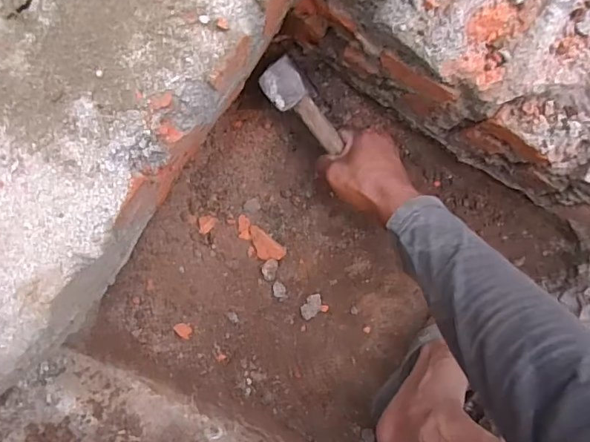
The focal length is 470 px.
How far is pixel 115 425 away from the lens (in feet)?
1.61

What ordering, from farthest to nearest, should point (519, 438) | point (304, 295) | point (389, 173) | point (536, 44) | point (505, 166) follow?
point (304, 295) → point (505, 166) → point (389, 173) → point (536, 44) → point (519, 438)

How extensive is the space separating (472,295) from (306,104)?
0.832 ft

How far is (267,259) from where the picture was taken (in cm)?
59.3

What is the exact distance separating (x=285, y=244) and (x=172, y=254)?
0.472 feet

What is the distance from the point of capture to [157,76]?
11.33 inches

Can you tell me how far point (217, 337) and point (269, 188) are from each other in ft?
0.67

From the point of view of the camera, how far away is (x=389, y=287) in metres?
0.63

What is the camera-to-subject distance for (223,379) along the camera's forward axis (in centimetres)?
59.7

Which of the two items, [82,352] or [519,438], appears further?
[82,352]

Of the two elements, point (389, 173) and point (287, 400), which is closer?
point (389, 173)

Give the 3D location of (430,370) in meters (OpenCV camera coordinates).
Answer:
(0.161, 0.180, 0.566)

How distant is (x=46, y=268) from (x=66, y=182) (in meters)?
0.06

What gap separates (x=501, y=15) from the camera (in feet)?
1.26

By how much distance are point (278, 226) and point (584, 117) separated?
337 mm

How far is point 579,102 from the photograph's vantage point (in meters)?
0.41

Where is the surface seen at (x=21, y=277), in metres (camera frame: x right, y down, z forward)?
(-0.171, 0.036, 0.284)

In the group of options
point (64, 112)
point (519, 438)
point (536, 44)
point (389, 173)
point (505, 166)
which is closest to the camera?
point (64, 112)

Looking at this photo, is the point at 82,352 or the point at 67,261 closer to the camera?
the point at 67,261

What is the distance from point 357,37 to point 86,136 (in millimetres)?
254

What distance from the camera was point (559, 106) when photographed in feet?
1.39

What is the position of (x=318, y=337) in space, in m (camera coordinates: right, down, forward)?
(0.029, 0.155, 0.623)

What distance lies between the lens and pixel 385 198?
0.46 metres
